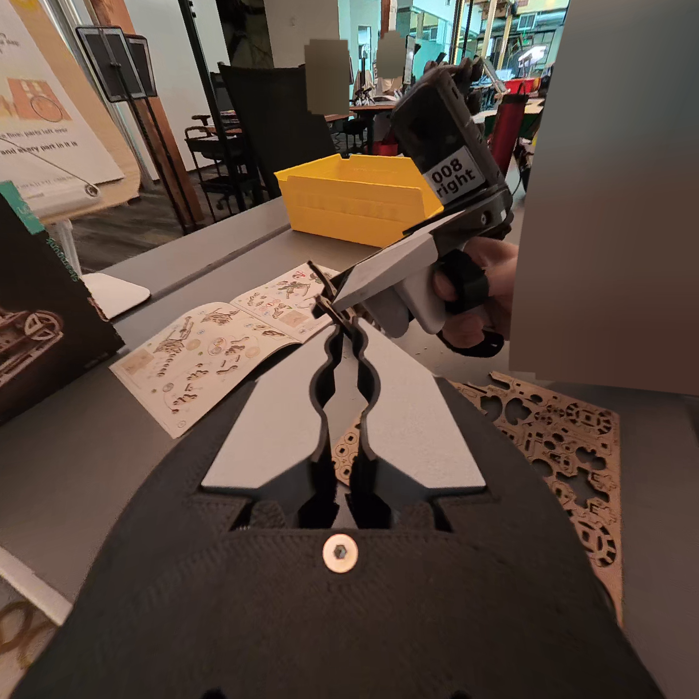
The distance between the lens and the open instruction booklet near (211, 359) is 29.4 cm.
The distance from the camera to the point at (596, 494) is 19.8 cm.
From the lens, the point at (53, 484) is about 21.6 cm away.
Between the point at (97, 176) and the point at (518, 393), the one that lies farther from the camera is the point at (97, 176).
